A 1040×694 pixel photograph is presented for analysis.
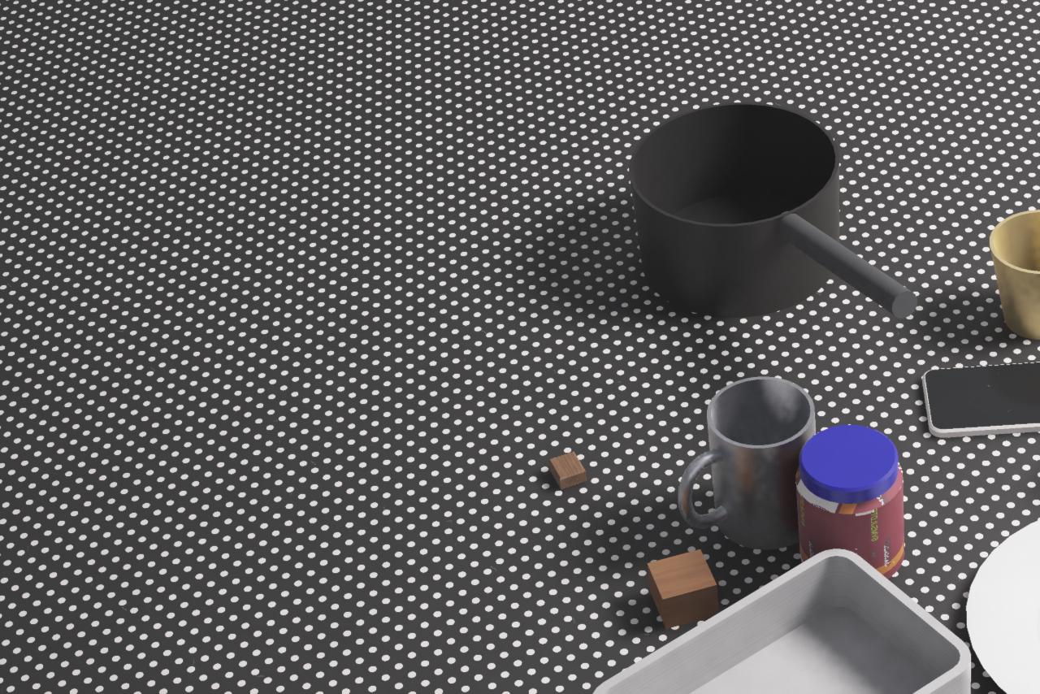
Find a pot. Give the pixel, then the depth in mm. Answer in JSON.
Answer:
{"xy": [741, 186], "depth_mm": 2096}

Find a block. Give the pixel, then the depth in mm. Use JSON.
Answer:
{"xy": [567, 470], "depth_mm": 1848}

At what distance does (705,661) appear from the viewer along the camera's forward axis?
5.470ft

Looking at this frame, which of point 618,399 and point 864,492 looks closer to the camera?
point 864,492

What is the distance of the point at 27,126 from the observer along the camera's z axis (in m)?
2.318

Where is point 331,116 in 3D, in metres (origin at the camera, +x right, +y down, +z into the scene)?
(-0.174, -0.213, 2.272)

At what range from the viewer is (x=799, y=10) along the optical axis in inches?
91.28

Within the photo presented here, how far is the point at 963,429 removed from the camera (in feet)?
6.033

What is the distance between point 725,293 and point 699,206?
15.0 centimetres

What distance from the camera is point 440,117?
2.250 meters

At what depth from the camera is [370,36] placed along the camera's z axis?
2.369 meters

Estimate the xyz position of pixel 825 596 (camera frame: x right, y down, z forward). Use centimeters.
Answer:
(21.4, 17.4, 171.2)

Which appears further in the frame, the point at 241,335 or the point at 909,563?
the point at 241,335

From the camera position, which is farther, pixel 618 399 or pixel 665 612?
pixel 618 399

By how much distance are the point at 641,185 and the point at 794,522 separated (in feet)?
1.259

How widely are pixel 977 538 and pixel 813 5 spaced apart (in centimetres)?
72.8

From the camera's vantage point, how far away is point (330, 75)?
7.630 feet

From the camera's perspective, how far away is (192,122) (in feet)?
7.516

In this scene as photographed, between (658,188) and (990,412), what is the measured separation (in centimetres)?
36.8
